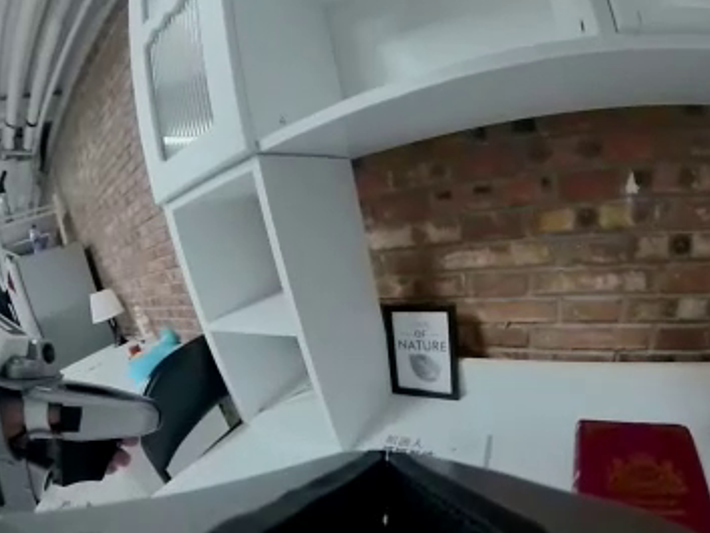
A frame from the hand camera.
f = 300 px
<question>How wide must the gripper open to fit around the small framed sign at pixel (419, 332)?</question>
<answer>148mm</answer>
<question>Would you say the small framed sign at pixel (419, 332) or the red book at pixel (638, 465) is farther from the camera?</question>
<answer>The small framed sign</answer>
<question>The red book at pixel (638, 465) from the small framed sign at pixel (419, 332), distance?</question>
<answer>438mm</answer>
